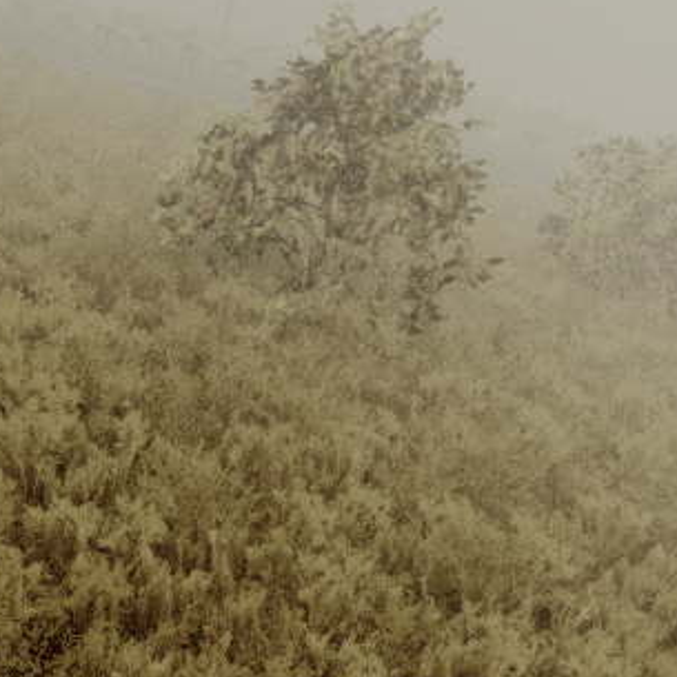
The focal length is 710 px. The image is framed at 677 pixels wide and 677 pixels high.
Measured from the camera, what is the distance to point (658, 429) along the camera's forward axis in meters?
7.40

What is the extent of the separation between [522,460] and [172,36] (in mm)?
30645

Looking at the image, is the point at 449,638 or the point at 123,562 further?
the point at 123,562

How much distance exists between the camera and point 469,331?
915cm

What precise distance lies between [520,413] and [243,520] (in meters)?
3.17

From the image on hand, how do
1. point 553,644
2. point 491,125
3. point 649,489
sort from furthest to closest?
point 491,125 > point 649,489 > point 553,644

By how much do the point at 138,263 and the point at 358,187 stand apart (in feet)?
9.34

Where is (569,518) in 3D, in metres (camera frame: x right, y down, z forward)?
(1.94, 1.45, 6.60)

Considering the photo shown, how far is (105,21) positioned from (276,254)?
2857 cm

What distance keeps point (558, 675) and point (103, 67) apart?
2205 centimetres

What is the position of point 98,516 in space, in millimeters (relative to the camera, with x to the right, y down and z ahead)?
(-1577, 1109, 4779)

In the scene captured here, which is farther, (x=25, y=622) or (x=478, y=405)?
(x=478, y=405)

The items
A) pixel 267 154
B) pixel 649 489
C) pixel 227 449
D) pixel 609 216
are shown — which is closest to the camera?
pixel 227 449

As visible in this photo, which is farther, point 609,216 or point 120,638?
point 609,216

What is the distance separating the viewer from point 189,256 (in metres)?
8.11

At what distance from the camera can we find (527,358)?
357 inches

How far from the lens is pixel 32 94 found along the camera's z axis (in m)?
15.7

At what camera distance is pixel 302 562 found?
477cm

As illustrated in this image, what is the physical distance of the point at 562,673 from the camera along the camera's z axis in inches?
189

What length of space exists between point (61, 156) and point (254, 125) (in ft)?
19.0

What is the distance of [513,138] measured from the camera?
30.5m

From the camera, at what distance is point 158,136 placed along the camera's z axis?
1531 cm

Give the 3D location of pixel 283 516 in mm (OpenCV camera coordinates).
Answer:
(-410, 1183, 5228)
